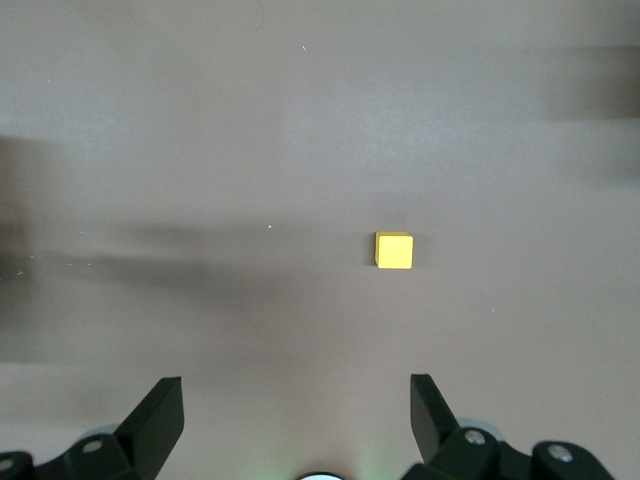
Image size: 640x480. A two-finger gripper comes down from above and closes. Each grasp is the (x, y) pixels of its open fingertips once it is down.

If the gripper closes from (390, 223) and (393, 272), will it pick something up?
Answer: Yes

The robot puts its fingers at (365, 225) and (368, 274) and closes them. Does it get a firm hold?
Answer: No

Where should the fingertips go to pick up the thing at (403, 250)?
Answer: [[369, 247], [415, 247]]

